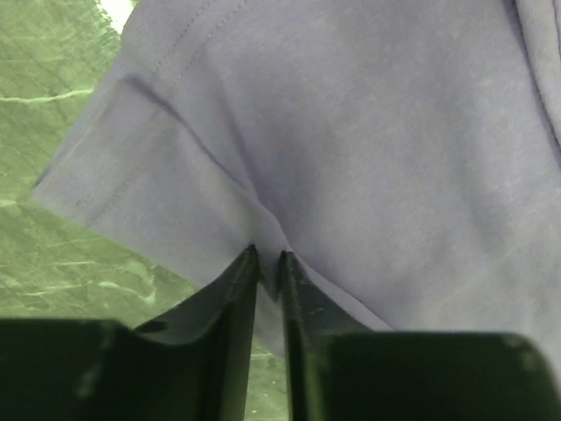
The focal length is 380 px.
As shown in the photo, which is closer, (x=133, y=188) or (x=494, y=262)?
(x=133, y=188)

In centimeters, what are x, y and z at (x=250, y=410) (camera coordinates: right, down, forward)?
(-1.7, 11.2, 20.8)

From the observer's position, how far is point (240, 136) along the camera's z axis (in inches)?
5.30

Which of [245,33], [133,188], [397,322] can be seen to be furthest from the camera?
[397,322]

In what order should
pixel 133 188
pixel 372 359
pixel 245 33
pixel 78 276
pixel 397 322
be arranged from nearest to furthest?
pixel 372 359
pixel 245 33
pixel 133 188
pixel 78 276
pixel 397 322

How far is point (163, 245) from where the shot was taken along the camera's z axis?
15.1cm

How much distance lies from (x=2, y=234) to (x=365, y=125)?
0.481 ft

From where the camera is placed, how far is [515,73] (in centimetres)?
13.0

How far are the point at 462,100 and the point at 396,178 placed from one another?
0.04 meters

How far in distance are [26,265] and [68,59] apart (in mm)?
88

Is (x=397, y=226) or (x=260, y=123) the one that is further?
(x=397, y=226)

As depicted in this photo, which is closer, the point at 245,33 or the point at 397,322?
the point at 245,33

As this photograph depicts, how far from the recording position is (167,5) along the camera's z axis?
4.50 inches

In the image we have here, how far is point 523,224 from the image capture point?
160 mm

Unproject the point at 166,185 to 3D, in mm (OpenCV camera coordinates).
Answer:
(-42, -9, 139)

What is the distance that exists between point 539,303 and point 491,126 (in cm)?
10.1

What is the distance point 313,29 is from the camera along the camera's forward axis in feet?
0.39

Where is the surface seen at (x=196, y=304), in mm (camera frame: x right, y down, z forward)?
(-20, 23, 91)

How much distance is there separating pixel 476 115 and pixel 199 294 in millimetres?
115

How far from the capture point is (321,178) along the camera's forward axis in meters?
0.14

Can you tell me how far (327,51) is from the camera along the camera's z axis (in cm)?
12.3

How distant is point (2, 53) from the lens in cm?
11.9
